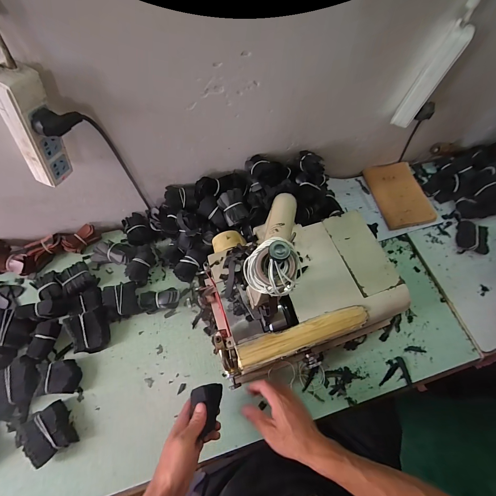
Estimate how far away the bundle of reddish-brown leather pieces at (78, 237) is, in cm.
63.4
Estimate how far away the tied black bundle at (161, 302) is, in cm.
57.2
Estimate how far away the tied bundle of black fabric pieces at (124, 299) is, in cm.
57.3
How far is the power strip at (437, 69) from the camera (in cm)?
49.3
